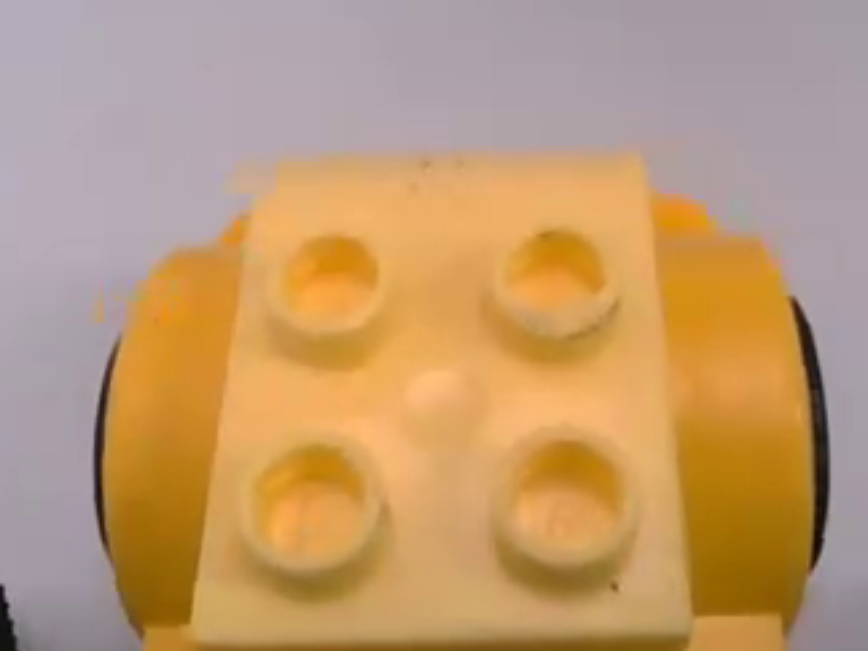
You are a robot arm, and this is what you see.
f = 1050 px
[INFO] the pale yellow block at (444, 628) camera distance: 67 millimeters
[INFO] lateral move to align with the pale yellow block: Left 5 millimeters
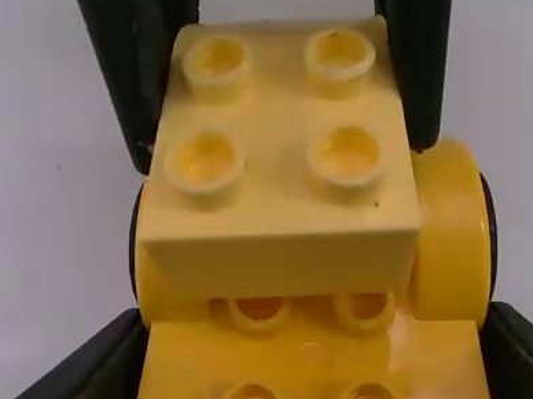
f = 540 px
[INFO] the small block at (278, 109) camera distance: 69 millimeters
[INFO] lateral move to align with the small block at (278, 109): Left 5 millimeters
